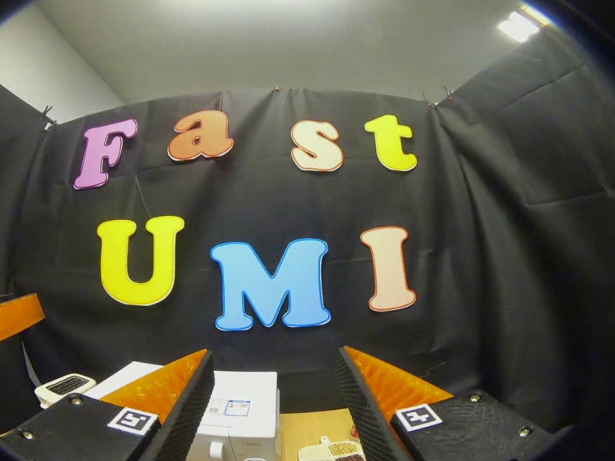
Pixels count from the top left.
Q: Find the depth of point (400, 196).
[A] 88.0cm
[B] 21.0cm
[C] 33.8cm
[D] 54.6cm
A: A
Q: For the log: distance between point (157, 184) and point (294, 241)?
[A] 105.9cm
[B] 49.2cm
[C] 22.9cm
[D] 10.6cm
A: B
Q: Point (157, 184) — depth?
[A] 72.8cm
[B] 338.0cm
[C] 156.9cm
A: A
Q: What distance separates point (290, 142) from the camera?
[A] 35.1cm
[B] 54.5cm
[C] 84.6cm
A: C
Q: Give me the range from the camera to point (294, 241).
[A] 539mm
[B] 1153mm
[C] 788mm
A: C
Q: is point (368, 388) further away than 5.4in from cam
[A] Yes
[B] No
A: B
